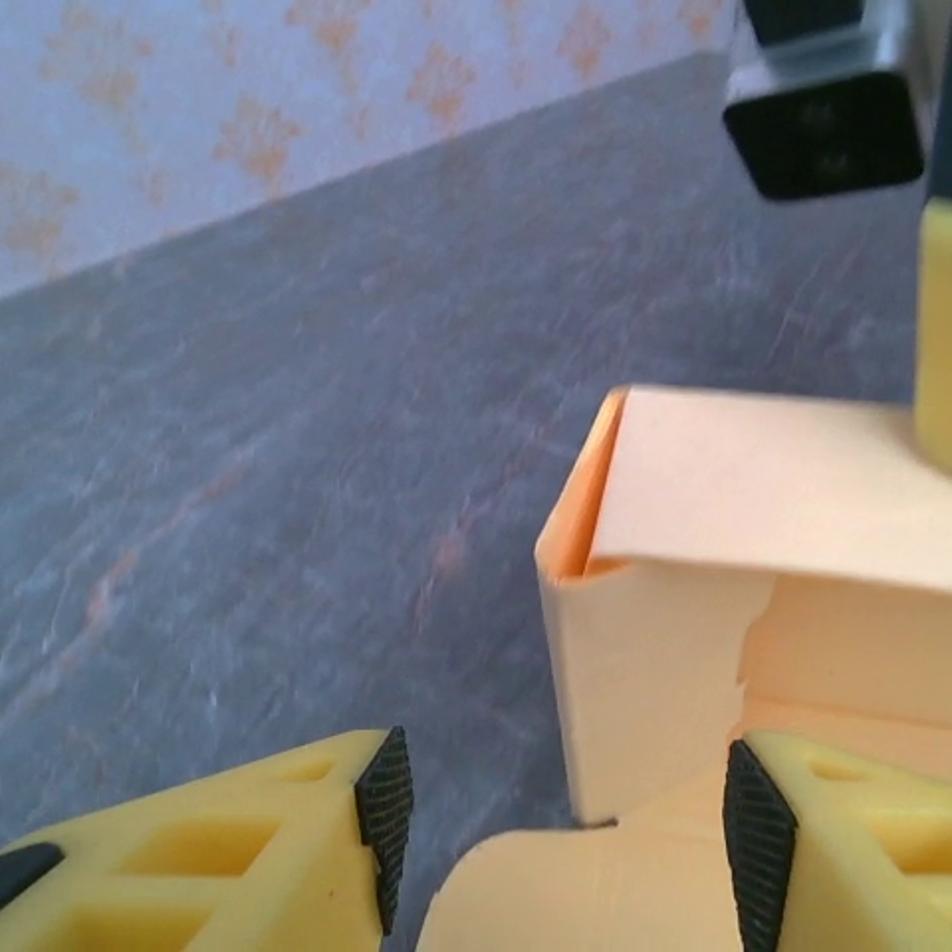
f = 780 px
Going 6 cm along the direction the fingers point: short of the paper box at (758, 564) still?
Nope
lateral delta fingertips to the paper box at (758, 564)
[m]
0.027 to the right
